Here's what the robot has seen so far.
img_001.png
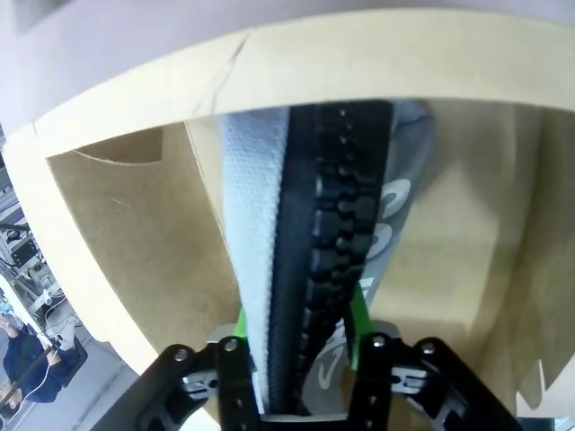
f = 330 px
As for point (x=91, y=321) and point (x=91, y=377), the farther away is point (x=91, y=377).
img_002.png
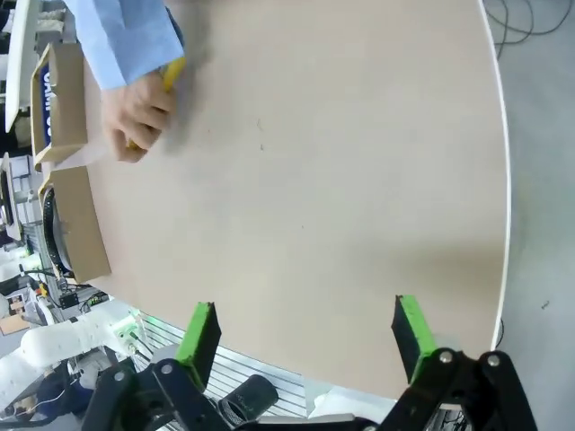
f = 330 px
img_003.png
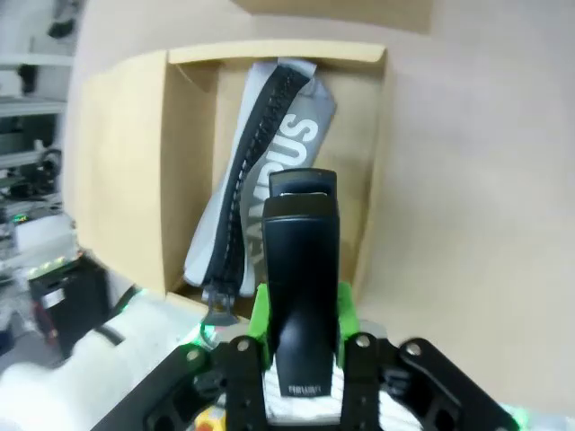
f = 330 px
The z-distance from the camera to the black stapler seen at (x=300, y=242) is 11.5 cm.
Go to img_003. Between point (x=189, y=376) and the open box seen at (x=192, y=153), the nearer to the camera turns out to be point (x=189, y=376).
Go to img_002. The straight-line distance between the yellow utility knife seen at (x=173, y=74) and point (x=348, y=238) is 28.2 cm.
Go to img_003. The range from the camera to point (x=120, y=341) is 42.5 cm.
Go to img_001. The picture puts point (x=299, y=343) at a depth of 10.3 cm.
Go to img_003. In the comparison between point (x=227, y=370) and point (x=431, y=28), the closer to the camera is point (x=227, y=370).
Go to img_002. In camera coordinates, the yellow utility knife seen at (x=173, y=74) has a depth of 35.1 cm.
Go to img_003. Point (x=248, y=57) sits 22.6 cm from the camera.
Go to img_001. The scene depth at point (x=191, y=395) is 9.5 cm.
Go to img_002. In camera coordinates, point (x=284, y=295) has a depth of 34.7 cm.
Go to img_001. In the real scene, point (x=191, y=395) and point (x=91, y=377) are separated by 347.4 cm, point to point.
